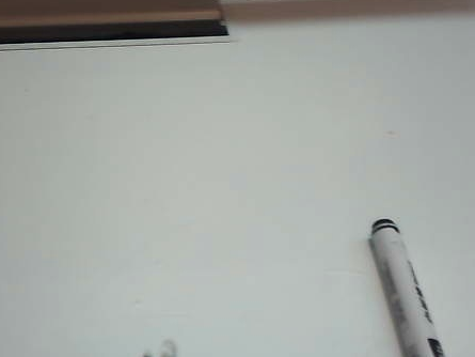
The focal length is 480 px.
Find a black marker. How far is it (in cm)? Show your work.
Pixel: (422, 347)
Endpoints: (400, 337), (433, 326)
Size in the image = √((433 − 400)² + (337 − 326)²) = 35 px
Real size ≈ 1.5 cm
Distance from the camera = focal length × real size / size in the image = 480 × 1.5 / 35 = 20.6 cm
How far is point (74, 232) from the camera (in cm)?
29.7
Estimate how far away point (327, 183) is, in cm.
33.0
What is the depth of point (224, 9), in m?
0.614
